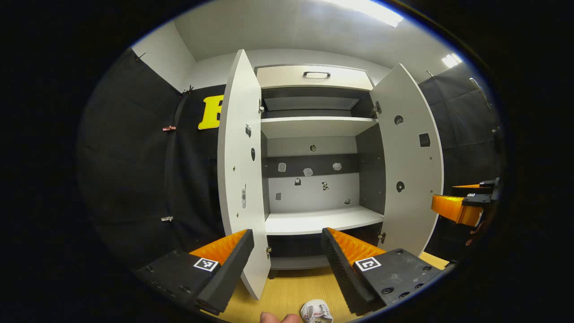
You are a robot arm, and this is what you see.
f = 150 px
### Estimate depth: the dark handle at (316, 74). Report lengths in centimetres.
48.5

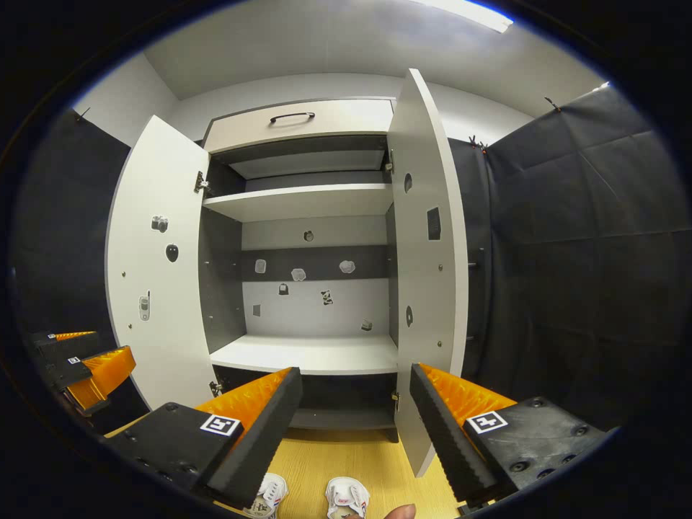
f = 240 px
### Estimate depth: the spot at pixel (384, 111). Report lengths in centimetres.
48.7

